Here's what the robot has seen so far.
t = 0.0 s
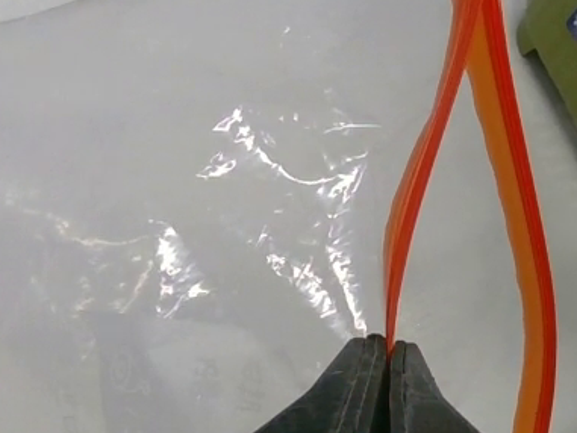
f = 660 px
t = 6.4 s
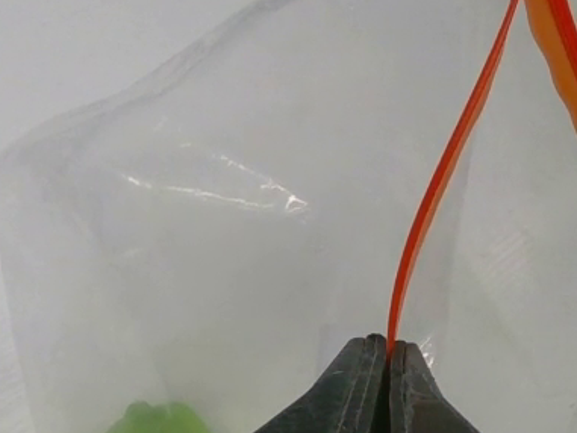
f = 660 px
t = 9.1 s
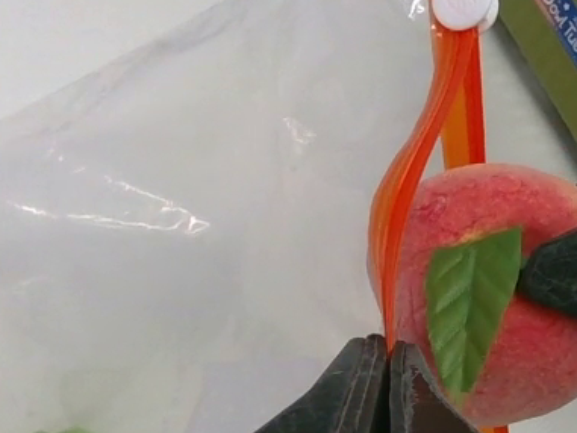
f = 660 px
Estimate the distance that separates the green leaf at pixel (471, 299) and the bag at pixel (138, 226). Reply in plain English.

Best guess: 0.284 meters.

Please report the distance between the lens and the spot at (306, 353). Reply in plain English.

0.386 meters.

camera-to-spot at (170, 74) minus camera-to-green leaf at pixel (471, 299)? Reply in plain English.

0.303 meters more distance.

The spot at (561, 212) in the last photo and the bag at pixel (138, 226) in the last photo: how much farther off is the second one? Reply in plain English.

Estimated 0.245 meters.

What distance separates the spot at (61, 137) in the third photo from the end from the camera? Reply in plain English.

Roughly 0.408 meters from the viewpoint.

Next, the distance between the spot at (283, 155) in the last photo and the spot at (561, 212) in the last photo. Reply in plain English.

I'd say 0.282 meters.

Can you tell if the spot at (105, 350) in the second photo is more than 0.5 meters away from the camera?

no

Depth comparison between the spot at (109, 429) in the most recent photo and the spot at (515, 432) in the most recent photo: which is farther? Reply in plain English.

Farther: the spot at (515, 432) in the most recent photo

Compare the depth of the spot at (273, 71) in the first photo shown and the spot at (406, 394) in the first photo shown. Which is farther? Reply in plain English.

My answer is the spot at (273, 71) in the first photo shown.

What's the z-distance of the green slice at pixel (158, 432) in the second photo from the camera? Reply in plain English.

0.322 meters, roughly.

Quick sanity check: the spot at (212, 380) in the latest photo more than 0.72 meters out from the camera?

no

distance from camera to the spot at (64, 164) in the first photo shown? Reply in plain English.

Depth: 0.399 meters.

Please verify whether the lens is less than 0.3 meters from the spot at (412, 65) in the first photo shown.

no

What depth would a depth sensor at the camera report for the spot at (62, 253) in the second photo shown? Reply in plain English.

Estimated at 0.380 meters.

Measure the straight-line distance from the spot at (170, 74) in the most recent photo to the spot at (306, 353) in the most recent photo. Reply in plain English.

Best guess: 0.199 meters.

